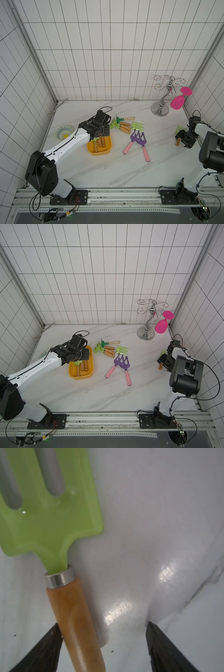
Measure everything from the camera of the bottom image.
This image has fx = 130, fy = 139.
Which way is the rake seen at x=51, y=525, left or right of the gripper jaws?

For the rake seen at x=51, y=525, it's left.

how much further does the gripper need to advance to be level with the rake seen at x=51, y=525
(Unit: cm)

1.3 cm from the fingertips.

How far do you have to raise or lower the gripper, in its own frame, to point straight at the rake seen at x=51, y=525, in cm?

Go 7.1 cm up.

